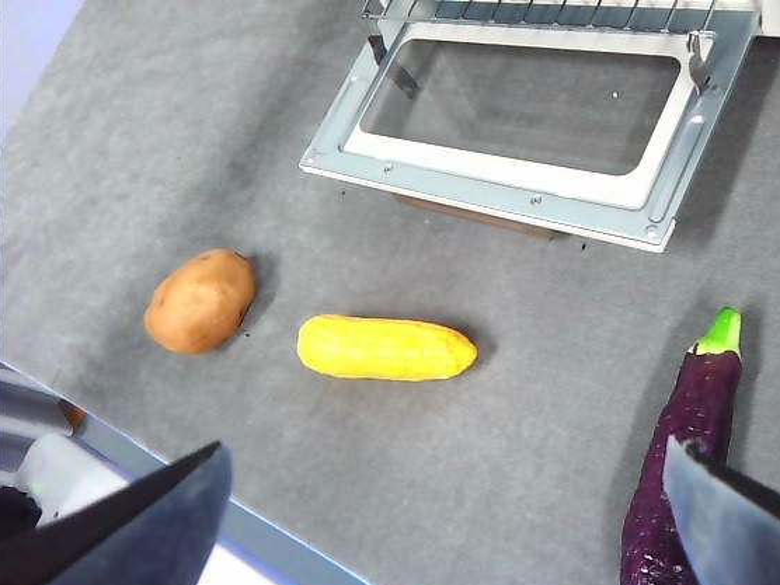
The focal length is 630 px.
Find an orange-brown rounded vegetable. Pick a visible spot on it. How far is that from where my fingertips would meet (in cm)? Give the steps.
Where the fingertips would meet: at (456, 456), depth: about 13.4 cm
Orange-brown rounded vegetable: at (198, 307), depth: about 48.4 cm
Forward = object depth - fingertip depth = 48.4 - 13.4 = 35.0 cm
Right of the fingertips: about -19.7 cm
Down from the fingertips: about -4.6 cm
Total distance = sqrt(forward^2 + right^2 + down^2) = sqrt(35.0^2 + (-19.7)^2 + (-4.6)^2) = 40.4 cm
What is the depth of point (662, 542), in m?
0.313
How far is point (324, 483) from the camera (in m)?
0.445
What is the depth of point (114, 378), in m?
0.566
